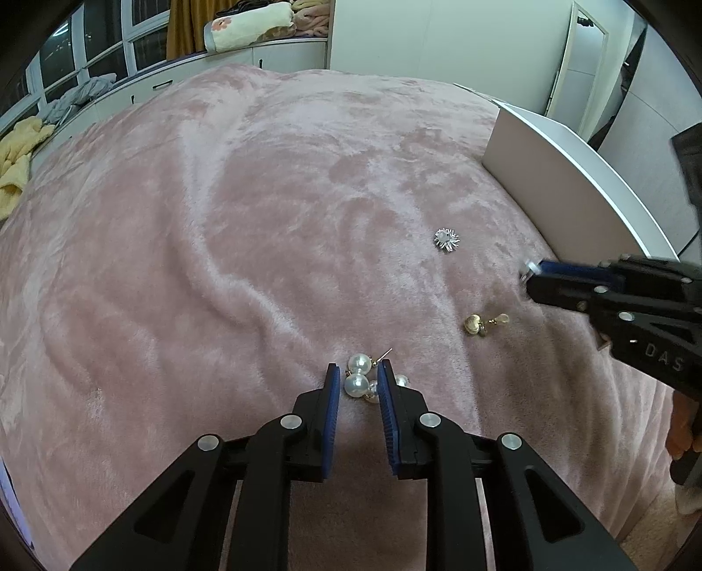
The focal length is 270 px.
- camera range to the point at 275,259: 15.4 cm.
- the point at 417,189 or the point at 289,324 in front: The point at 289,324.
- 3D dist the point at 289,324 to the point at 541,221: 28.5 cm.
- camera proximity the point at 453,424 vs the point at 517,222: The point at 453,424.
